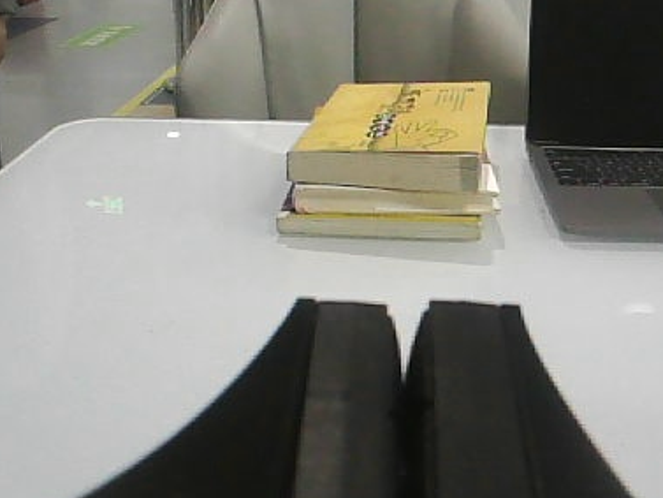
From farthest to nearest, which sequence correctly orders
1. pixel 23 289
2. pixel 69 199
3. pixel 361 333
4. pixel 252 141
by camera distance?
pixel 252 141, pixel 69 199, pixel 23 289, pixel 361 333

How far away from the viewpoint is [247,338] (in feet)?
1.71

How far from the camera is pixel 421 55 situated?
117.2 cm

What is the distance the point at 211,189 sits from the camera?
0.74 meters

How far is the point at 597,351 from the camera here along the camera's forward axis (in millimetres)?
498

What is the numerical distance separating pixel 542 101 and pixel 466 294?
0.32 meters

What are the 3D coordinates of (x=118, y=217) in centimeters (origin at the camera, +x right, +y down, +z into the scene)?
(-16.5, -2.6, 69.1)

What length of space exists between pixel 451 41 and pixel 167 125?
442 mm

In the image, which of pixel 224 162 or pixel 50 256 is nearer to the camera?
pixel 50 256

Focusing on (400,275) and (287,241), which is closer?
(400,275)

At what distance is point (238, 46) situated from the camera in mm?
1121

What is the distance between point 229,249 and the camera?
0.63 m

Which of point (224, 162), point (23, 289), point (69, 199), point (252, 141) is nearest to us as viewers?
point (23, 289)

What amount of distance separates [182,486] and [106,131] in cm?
85.5

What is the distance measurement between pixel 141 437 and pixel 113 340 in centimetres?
9.8

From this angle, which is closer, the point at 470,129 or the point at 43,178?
the point at 470,129

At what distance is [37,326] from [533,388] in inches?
19.17

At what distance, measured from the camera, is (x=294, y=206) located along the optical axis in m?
0.65

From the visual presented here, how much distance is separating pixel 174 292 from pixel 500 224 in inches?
9.98

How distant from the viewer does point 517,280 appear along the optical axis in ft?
1.90

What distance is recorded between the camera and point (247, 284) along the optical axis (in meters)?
0.58

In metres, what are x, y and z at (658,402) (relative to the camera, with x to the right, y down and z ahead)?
(0.172, 0.081, 0.453)

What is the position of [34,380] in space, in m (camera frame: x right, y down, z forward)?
(-0.157, 0.069, 0.488)
